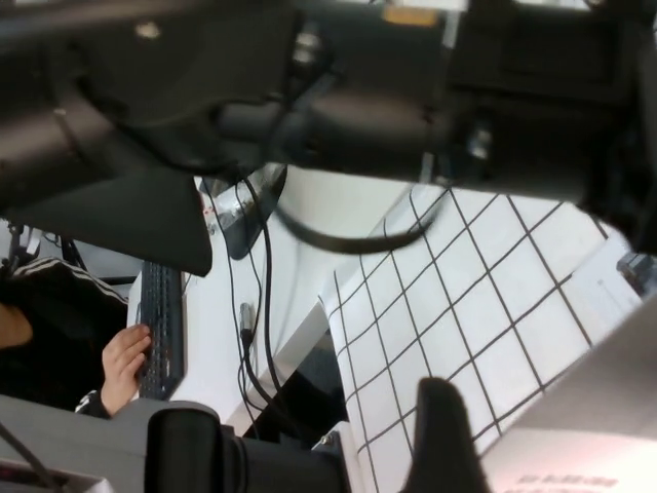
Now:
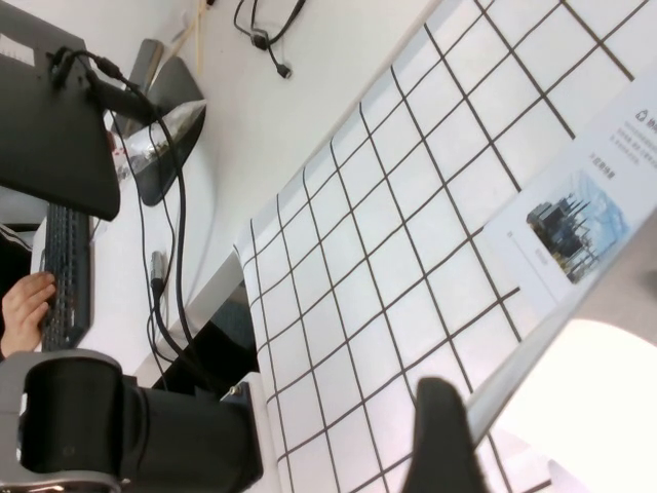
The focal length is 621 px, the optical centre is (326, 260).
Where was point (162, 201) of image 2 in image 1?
[249, 255]
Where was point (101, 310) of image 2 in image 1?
[193, 360]
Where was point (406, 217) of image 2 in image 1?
[489, 266]
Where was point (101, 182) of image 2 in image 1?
[194, 240]
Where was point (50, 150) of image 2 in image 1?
[150, 214]
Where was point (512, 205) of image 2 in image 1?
[600, 253]
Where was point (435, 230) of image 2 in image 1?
[521, 278]
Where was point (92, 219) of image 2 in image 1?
[184, 274]
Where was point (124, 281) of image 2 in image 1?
[215, 332]
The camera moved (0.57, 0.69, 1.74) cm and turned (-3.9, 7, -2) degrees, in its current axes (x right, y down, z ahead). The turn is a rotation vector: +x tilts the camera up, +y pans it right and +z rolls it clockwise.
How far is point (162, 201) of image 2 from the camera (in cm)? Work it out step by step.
Same point in image 1: (249, 255)
Lens distortion: small
Without the rotation = (249, 255) rotated by (3.9, -7, 2) degrees = (171, 208)
Shift in x = 171 - 162 = 9 px, too small to triangulate
Depth ~ 83.6 cm
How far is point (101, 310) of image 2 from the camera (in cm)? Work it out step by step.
Same point in image 1: (193, 360)
Lens distortion: small
Without the rotation = (193, 360) rotated by (3.9, -7, 2) degrees = (110, 314)
Shift in x = 110 - 101 = 9 px, too small to triangulate
Depth ~ 91.2 cm
